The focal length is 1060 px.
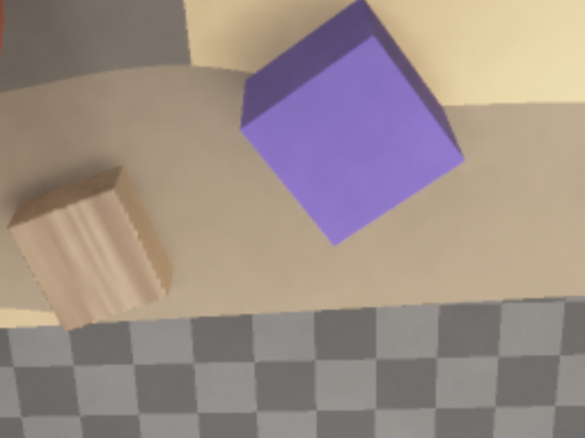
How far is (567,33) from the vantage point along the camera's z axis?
0.22 m

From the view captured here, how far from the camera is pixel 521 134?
233 mm

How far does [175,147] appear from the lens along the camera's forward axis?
9.19 inches

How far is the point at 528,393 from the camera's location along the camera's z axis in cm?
26.4

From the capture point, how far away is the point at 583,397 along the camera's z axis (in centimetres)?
26.5

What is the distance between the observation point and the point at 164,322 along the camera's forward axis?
0.837ft

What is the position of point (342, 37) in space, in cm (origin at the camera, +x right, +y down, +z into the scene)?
(1.0, -3.5, 20.3)

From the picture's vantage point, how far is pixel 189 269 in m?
0.25

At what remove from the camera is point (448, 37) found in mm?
223

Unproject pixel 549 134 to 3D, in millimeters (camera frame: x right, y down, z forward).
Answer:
(56, -19, 233)

